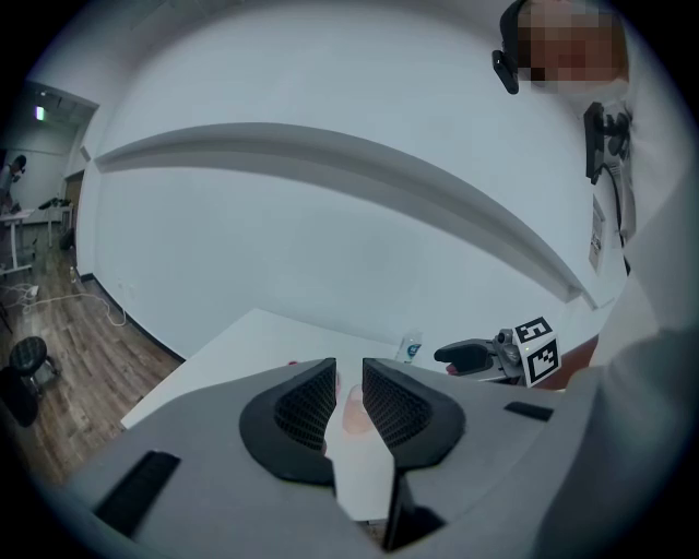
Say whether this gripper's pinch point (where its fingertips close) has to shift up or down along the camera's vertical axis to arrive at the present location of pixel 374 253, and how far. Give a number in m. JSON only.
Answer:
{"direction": "up", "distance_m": 0.168}

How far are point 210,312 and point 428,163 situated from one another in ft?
4.024

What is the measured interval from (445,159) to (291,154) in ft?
2.050

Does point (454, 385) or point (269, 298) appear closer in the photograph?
point (454, 385)

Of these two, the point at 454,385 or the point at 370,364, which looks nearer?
the point at 454,385

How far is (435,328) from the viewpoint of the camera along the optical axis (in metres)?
0.749

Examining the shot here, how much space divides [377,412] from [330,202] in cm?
69.5

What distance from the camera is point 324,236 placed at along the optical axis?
26.24 inches

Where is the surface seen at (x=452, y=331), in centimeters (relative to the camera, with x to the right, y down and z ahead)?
(52.3, 25.9, 75.3)

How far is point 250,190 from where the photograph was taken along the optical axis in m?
0.624

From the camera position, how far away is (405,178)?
618 mm

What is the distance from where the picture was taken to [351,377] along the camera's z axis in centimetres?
46.2

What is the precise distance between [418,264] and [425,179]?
14.22 inches

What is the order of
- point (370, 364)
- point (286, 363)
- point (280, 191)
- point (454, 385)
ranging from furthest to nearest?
point (280, 191)
point (286, 363)
point (370, 364)
point (454, 385)

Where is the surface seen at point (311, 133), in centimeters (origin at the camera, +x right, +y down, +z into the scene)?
(-14.3, -53.7, 47.2)

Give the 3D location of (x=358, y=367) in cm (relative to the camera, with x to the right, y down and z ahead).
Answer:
(2.5, 29.0, 51.5)

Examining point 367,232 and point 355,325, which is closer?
point 367,232

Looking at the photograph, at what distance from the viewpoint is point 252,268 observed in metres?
0.691

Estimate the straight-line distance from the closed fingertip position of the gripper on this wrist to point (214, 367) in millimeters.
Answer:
438

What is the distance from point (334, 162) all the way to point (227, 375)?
824 millimetres

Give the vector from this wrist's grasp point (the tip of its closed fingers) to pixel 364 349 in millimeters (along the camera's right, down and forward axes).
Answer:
(44, 222, 520)

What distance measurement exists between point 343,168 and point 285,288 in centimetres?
57.8

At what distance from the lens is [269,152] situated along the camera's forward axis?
591mm

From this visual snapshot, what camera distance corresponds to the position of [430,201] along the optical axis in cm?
63.7

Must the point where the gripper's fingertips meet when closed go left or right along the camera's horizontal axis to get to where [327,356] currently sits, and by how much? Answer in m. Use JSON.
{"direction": "left", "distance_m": 0.089}

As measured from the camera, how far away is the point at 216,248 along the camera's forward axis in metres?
0.673

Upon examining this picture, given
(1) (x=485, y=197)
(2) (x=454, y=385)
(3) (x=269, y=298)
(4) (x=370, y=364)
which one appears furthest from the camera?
(3) (x=269, y=298)
